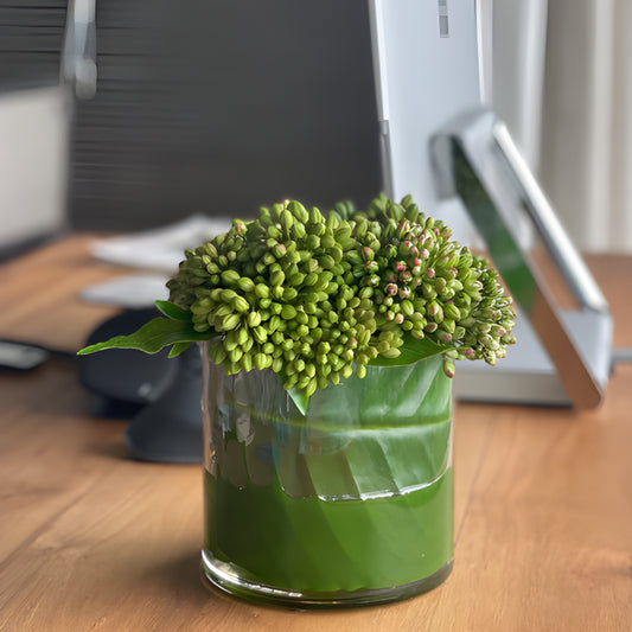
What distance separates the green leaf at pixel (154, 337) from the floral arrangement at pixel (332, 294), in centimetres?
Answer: Just about 7.6 centimetres.
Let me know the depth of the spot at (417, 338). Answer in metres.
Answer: Close to 0.533 metres.
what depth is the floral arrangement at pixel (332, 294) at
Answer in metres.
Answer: It's about 0.521 metres away.
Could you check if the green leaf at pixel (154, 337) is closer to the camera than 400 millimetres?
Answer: No.
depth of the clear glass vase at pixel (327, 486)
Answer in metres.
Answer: It's roughly 0.535 metres from the lens.
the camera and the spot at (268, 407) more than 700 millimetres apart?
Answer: No.
